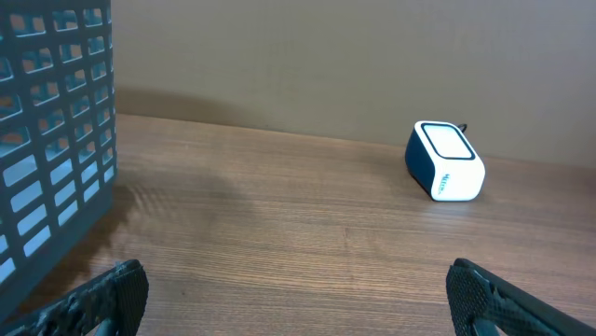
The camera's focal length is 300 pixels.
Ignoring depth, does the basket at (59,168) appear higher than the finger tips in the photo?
Yes.

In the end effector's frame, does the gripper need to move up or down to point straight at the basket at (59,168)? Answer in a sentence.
In the gripper frame, the vertical direction toward the basket at (59,168) is down.

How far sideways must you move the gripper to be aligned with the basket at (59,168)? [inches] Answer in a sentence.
The left/right gap between the gripper fingers and the basket measures 7.9 inches to the left.

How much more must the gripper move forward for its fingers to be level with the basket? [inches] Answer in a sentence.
To be level with the basket, the gripper must still advance 6.0 inches.

